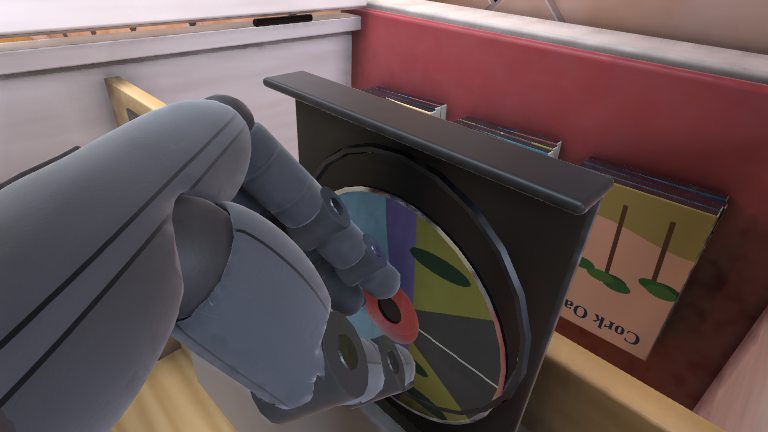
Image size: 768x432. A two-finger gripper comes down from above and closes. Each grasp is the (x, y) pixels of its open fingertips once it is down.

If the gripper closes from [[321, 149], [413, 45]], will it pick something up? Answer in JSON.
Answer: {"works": false, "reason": "blocked"}

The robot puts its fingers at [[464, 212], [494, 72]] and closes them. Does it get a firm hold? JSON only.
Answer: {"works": true}

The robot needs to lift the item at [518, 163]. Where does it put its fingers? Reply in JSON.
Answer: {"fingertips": [[436, 93], [439, 172]]}

